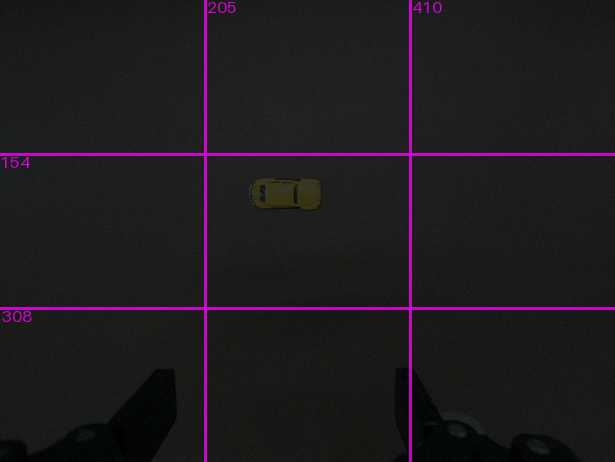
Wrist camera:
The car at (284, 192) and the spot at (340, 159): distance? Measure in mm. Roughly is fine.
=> approx. 104 mm
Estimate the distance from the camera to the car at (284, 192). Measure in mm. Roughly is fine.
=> approx. 556 mm
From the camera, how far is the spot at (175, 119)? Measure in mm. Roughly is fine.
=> approx. 570 mm
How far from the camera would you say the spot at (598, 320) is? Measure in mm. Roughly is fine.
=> approx. 623 mm
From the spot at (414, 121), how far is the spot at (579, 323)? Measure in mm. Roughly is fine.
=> approx. 442 mm
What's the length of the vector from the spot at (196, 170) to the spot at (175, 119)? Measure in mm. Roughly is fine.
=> approx. 83 mm
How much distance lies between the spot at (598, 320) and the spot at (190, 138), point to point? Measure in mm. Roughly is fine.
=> approx. 734 mm
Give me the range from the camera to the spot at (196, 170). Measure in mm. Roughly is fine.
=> approx. 582 mm
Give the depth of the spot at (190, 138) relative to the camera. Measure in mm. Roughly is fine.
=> approx. 574 mm
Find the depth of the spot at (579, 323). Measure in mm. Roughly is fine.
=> approx. 624 mm
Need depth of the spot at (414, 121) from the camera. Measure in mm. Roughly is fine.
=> approx. 572 mm
